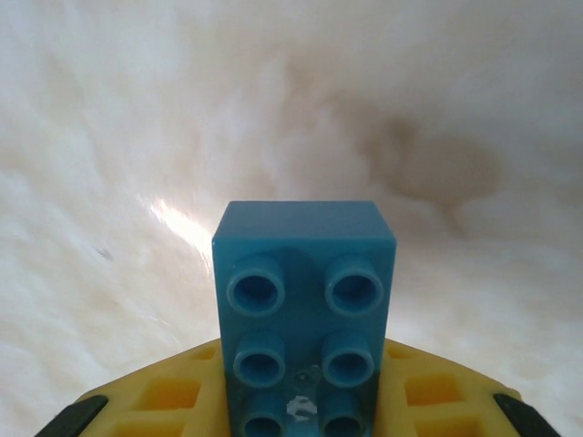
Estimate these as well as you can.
Report the depth value at the blue lego at (x=305, y=301). Use a full sentence.
Measured from the camera, the blue lego at (x=305, y=301) is 6.1 centimeters away.

What's the 3D distance the point at (x=424, y=51) to the blue lego at (x=305, y=301)? Use a full sentence.
In the real scene, the point at (x=424, y=51) and the blue lego at (x=305, y=301) are separated by 8.5 centimeters, point to point.

Out of the point at (x=39, y=176) and the point at (x=231, y=406), which is closer in? Use a full sentence.
Between the point at (x=39, y=176) and the point at (x=231, y=406), the one that comes first in depth is the point at (x=231, y=406).

Along the viewing direction, how far away is the point at (x=448, y=42)? Use a full sentence.
The z-distance from the camera to the point at (x=448, y=42) is 10.2 centimeters.

What's the range from the camera to the point at (x=536, y=407)? Use a full sentence.
The point at (x=536, y=407) has a depth from the camera of 13.0 centimeters.

is the point at (x=463, y=396) further away than 3 centimeters from cam
Yes.

